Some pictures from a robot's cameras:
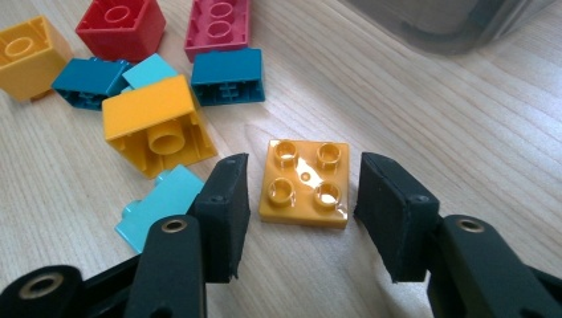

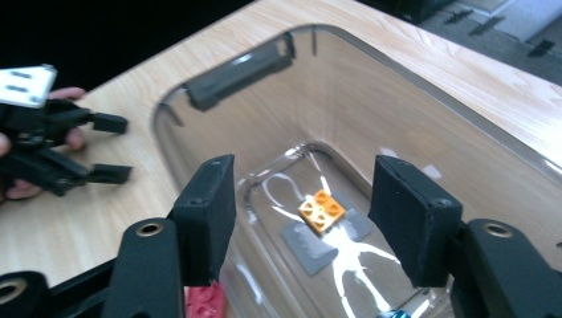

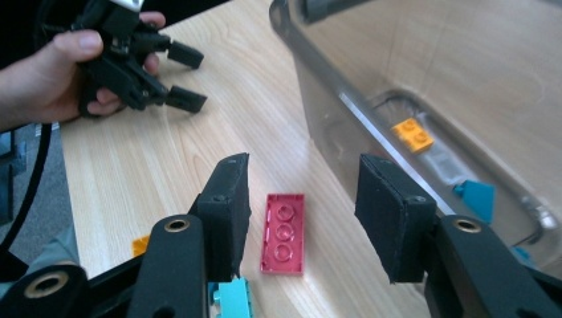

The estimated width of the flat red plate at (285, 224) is 3.0 centimetres.
